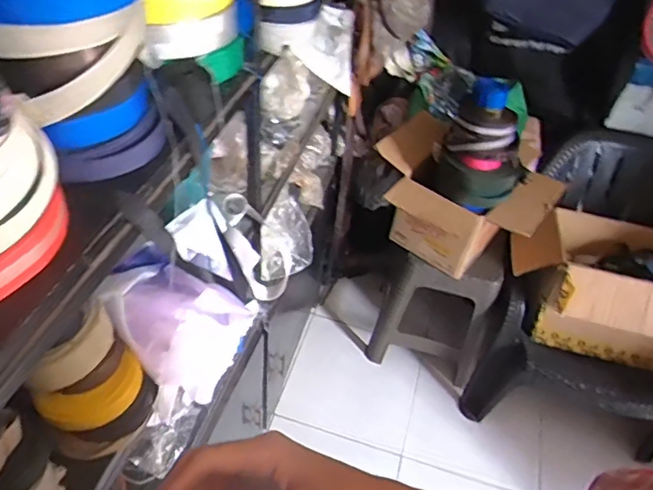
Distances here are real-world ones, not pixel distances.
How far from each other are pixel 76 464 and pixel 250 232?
0.42 m

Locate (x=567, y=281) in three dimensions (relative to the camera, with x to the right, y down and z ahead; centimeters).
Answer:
(60.8, 9.2, 136.1)

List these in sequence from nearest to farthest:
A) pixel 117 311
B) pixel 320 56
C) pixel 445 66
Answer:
pixel 117 311, pixel 320 56, pixel 445 66

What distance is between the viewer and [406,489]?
1.180ft

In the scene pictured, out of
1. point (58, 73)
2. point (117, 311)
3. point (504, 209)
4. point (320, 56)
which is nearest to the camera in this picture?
point (58, 73)

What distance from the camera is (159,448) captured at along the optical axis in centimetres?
80.7

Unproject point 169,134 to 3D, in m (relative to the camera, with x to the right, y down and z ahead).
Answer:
(-0.158, -0.111, 0.544)

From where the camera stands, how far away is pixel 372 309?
1.96 metres

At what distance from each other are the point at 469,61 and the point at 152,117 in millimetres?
1305

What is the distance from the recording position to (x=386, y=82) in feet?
5.64

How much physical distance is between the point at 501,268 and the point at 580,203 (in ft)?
2.04

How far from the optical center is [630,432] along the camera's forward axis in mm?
1507

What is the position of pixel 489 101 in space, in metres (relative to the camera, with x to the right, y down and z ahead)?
(0.365, -0.320, 1.208)

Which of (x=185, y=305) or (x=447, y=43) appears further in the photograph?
(x=447, y=43)

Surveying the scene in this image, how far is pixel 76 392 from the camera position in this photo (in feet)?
1.82

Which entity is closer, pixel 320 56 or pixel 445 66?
pixel 320 56

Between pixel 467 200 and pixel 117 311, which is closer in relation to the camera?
pixel 117 311

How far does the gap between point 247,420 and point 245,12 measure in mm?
917

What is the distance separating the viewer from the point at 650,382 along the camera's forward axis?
1459 mm

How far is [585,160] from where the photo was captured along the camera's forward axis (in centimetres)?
167.6

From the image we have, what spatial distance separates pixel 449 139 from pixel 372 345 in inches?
31.81

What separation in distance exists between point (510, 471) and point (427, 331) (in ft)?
1.50

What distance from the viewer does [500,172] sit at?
1.27m
